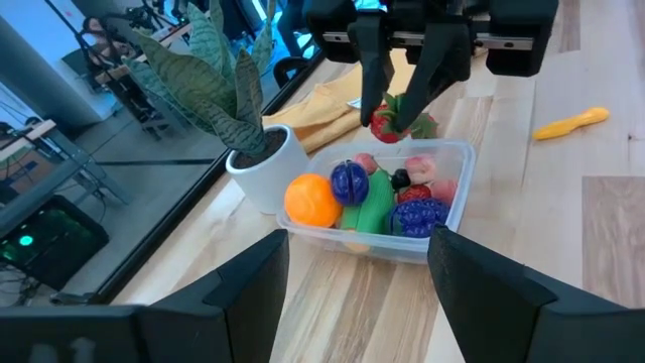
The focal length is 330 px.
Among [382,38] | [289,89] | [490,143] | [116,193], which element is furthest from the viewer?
[116,193]

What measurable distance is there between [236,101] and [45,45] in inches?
218.70

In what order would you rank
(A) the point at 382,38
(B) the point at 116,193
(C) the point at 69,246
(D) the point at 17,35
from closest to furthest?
1. (A) the point at 382,38
2. (C) the point at 69,246
3. (B) the point at 116,193
4. (D) the point at 17,35

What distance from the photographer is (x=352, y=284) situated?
0.973 feet

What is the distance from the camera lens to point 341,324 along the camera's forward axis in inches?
10.77

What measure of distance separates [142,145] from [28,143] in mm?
1723

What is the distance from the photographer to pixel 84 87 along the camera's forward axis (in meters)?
4.595

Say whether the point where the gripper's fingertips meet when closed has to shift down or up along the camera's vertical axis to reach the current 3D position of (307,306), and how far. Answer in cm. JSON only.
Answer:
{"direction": "down", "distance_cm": 9.2}

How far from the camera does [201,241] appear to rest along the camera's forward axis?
17.54 inches

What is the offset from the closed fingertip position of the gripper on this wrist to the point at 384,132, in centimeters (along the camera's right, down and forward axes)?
(3.4, -5.8, 13.5)

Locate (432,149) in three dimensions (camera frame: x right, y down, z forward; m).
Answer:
(0.101, -0.033, 0.307)

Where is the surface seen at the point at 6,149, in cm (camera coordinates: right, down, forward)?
(-214.7, -23.8, 217.5)

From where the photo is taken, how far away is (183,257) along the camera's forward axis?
43.5 cm

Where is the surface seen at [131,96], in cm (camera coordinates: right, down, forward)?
(-205.8, -94.0, 342.8)

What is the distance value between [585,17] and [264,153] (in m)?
0.481

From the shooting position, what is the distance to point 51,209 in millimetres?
2351

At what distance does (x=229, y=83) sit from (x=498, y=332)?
1.061 feet

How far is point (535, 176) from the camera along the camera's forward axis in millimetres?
298

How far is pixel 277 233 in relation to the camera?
102mm

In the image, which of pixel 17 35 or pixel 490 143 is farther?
pixel 17 35

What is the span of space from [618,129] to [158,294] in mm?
521

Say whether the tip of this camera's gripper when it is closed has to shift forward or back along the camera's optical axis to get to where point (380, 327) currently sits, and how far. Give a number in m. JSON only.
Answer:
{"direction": "forward", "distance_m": 0.148}

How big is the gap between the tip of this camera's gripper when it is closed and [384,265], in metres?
0.200

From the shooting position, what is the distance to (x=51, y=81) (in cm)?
444.2

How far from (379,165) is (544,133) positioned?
0.542 feet

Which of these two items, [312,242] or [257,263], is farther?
[312,242]
